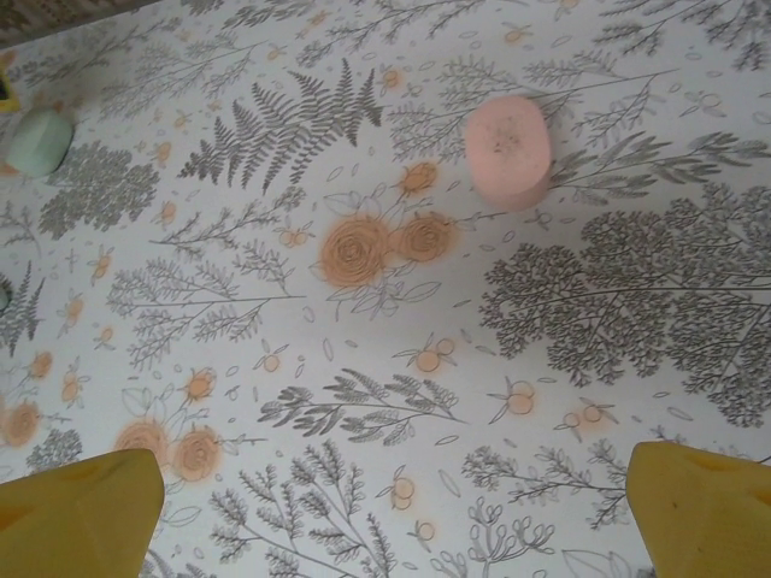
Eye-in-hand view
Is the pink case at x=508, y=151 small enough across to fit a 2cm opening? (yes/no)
no
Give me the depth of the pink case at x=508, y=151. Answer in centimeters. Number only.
22.8
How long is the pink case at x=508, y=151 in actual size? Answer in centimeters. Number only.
5.9
